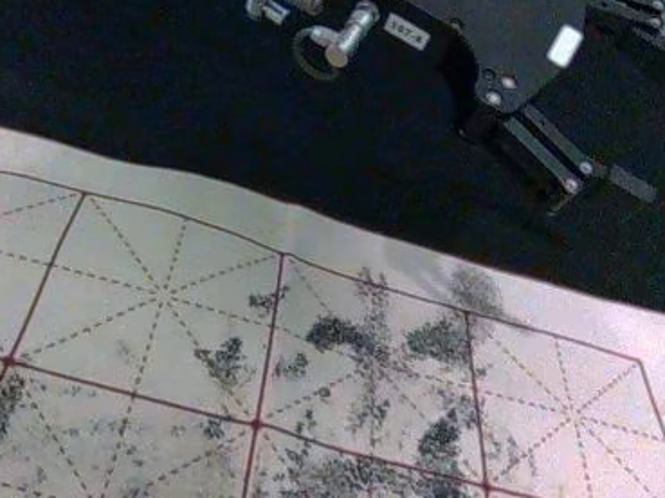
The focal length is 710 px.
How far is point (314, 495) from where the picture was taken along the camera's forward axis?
26.1 cm

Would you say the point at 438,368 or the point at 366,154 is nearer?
the point at 438,368

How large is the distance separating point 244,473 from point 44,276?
11.9 cm

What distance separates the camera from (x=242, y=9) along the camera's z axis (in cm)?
51.7

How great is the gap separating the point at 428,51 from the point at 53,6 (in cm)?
27.2

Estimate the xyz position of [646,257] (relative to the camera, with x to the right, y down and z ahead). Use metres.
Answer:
(0.190, 0.006, 0.457)

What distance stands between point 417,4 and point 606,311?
0.212 m

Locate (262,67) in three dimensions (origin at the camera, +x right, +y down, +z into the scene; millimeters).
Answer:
(-47, -117, 468)

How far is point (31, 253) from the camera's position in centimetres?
29.5

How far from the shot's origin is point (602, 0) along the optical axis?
1.007 ft

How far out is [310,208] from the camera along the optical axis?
1.249 ft

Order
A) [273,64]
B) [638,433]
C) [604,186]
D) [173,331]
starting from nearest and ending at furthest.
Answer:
[604,186], [173,331], [638,433], [273,64]

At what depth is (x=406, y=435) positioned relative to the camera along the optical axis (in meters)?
0.296

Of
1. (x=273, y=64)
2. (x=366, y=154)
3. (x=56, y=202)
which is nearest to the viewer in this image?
(x=56, y=202)

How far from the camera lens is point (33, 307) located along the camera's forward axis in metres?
0.276

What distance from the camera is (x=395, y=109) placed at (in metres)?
0.486

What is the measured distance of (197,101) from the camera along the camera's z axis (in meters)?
0.416

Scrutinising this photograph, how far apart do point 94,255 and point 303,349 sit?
10.1 centimetres

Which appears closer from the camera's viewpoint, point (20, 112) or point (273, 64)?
point (20, 112)

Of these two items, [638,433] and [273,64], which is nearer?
[638,433]

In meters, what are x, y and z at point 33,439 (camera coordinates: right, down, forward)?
(-0.106, 0.067, 0.237)

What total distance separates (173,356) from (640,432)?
223mm

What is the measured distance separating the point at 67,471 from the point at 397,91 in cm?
35.5
